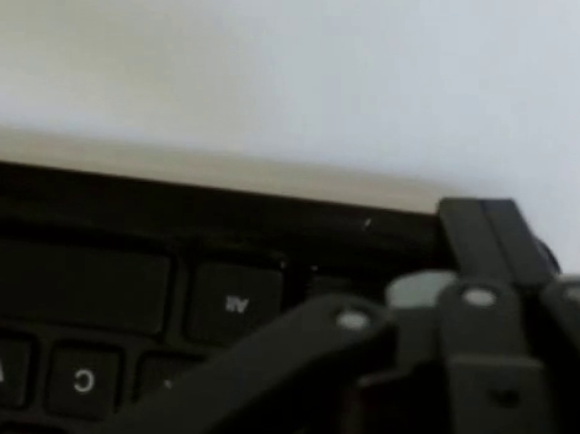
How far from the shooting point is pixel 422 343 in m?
0.124

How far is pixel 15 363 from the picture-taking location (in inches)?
7.69

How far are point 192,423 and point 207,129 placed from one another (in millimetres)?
115

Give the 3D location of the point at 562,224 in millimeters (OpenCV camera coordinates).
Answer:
(62, 2, 206)

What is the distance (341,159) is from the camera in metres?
0.207

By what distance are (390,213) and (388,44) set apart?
1.56 inches

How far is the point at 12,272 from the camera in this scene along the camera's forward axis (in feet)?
0.643

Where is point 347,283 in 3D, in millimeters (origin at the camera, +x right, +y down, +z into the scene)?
(12, 14, 195)

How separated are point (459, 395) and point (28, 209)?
12.6cm

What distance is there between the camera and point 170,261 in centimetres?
19.5

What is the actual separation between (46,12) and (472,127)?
0.334 feet

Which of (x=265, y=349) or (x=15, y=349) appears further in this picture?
(x=15, y=349)

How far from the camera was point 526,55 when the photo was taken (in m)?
0.205

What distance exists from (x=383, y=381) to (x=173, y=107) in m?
0.105

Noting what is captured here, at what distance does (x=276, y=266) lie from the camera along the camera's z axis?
0.641ft

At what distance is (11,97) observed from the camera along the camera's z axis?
209 mm

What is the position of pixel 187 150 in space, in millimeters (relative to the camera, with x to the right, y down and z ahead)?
(-24, -15, 208)

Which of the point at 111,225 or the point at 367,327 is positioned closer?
the point at 367,327

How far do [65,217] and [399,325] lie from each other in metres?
0.094

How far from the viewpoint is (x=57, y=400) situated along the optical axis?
0.638ft

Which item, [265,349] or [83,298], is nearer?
[265,349]
